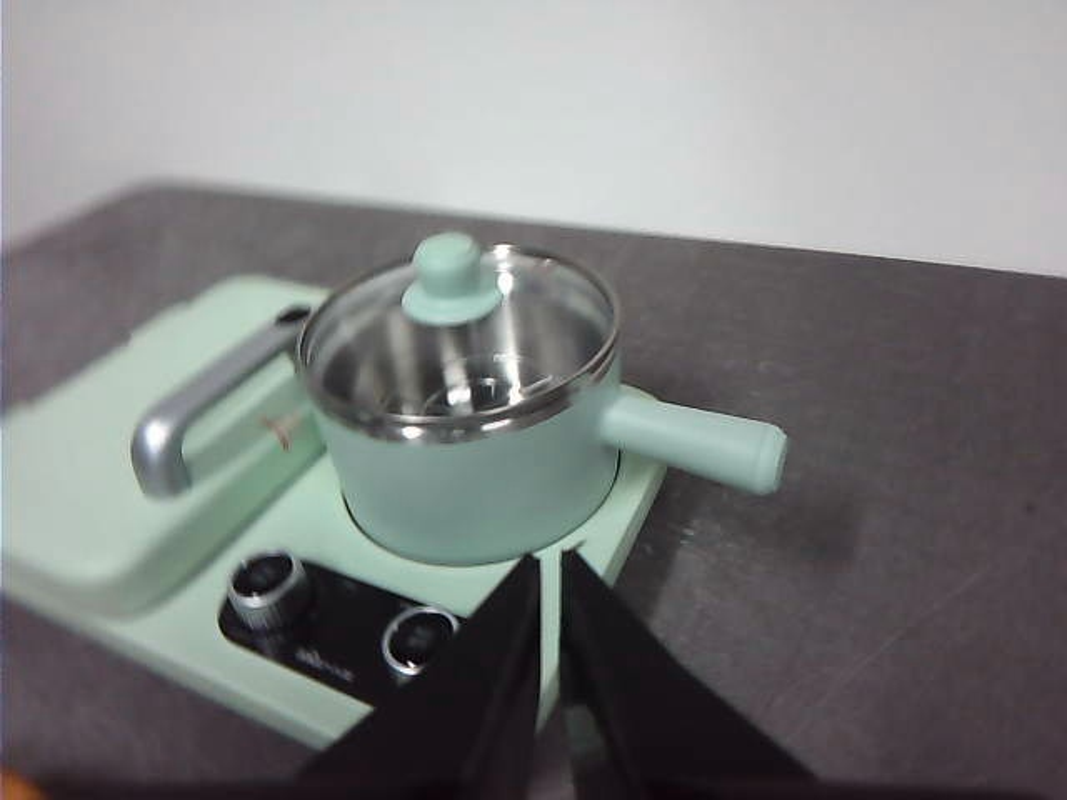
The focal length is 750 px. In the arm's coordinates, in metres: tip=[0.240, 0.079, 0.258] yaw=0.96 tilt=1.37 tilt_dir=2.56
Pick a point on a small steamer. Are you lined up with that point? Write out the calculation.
Small steamer: at (469, 459)
Spot straight below the gripper: below the image
Offset right in the image ≈ -0.045 m
Offset up in the image ≈ 0.167 m
Image right, in the arm's axes = (cos(yaw), sin(yaw)) = (cos(0.96), sin(0.96)) = (0.574, 0.819)
Image up, in the arm's axes = (-sin(yaw), cos(yaw)) = (-0.819, 0.574)
Move = offset right × image right + offset up × image up = -0.045 × (0.574, 0.819) + 0.167 × (-0.819, 0.574) = (-0.163, 0.059) m
Target = tip + move = (0.240, 0.079) + (-0.163, 0.059) = (0.077, 0.138) m
Length of the move = √((-0.163)² + 0.059²) = 0.173 m
Lined up (within 0.02 m)? 0.173 ≥ 0.02, so no
